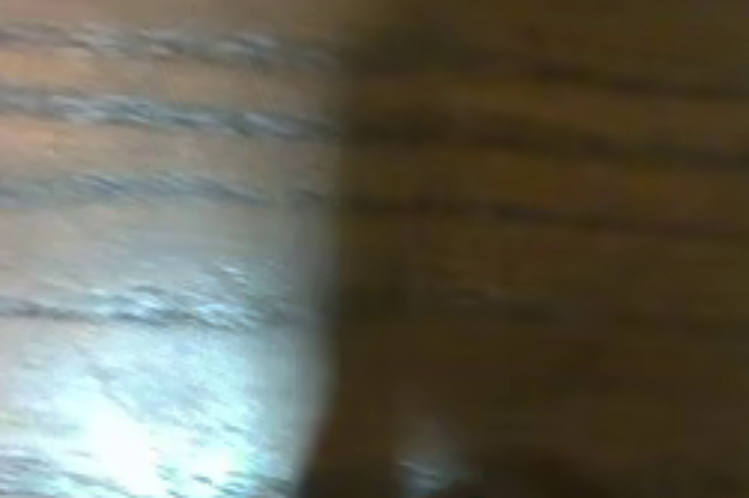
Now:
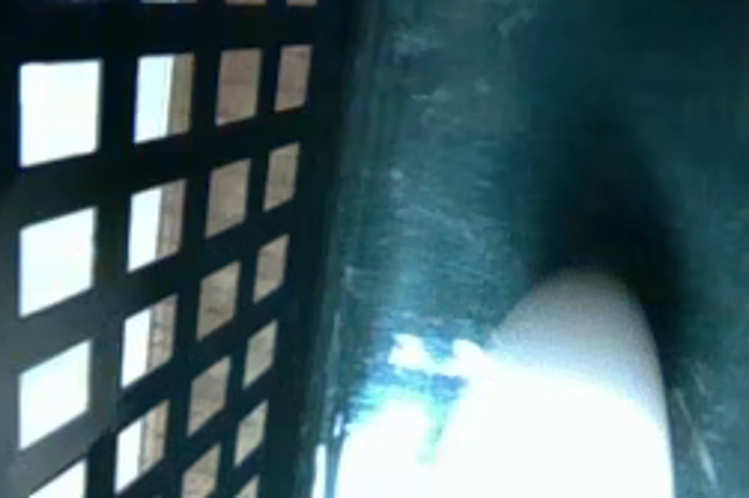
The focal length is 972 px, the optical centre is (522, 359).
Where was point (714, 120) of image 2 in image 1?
out of view
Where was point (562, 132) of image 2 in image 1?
out of view
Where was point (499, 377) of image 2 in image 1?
out of view
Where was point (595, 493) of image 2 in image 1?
out of view
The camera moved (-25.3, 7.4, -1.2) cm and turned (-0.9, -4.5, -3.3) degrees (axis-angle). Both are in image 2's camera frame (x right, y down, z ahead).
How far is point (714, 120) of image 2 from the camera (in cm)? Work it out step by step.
In image 1: out of view, so can't triangulate
Depth by eye ≈ 13.4 cm
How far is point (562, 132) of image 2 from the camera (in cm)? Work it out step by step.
In image 1: out of view, so can't triangulate
Depth by eye ≈ 13.6 cm
